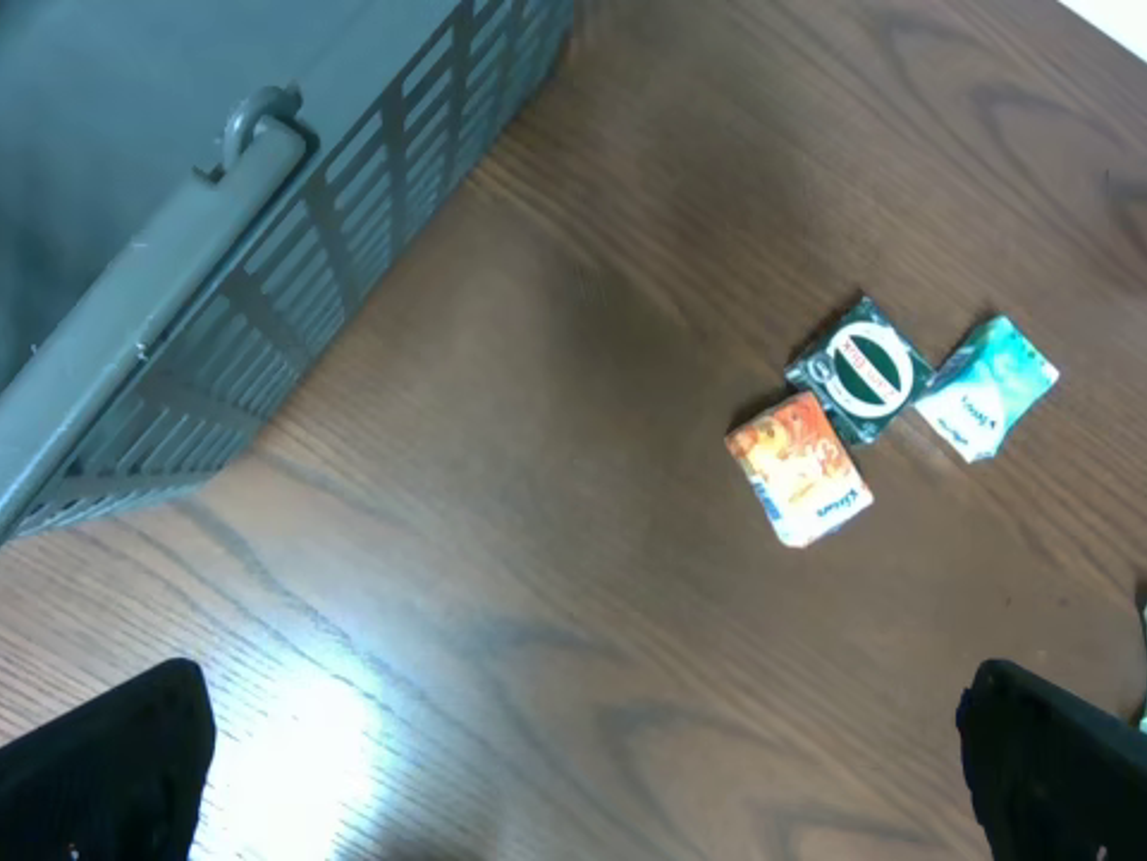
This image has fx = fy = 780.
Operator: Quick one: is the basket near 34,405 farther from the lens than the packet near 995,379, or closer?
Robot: Closer
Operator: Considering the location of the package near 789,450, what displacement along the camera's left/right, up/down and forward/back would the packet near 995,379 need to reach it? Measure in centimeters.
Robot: Left: 12.7 cm, down: 4.1 cm, back: 2.3 cm
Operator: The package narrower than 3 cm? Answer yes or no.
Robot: No
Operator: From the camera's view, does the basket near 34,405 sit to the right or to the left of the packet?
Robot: Left
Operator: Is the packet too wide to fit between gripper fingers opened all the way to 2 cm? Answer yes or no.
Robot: Yes
